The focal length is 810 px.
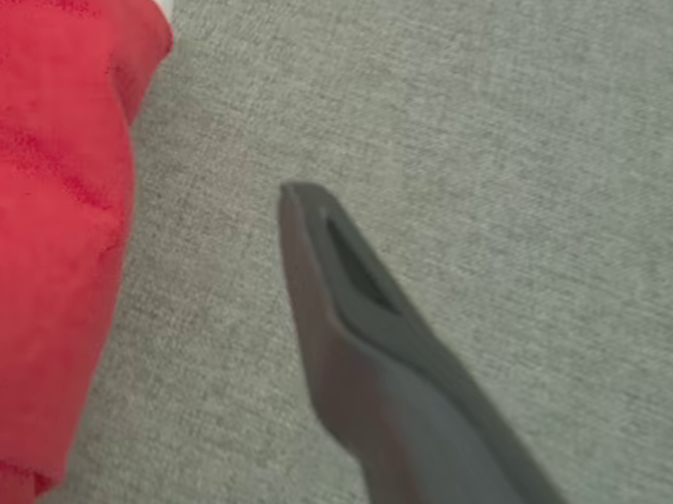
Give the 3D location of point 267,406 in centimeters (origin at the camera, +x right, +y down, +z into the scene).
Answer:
(-1.3, 2.9, 16.1)

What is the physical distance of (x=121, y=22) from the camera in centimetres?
13.6

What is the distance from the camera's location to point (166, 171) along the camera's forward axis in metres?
0.174

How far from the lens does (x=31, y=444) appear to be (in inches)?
4.79

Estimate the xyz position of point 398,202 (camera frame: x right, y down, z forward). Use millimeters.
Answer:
(13, -11, 184)

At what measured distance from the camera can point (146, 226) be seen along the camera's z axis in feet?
0.552

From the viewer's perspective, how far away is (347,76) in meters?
0.196

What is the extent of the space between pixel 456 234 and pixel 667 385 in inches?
1.81

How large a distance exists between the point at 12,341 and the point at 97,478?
0.137ft

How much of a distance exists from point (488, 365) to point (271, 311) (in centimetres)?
4.2

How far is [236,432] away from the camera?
6.20 inches

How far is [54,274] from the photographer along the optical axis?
0.402 ft

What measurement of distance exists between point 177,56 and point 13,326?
9.2 cm

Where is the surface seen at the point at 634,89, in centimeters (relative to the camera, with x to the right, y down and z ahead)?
(6.7, -3.9, 21.3)

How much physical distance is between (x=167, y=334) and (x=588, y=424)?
7.9 cm

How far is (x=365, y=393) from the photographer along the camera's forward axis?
0.086 metres

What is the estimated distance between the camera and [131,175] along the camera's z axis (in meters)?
0.134
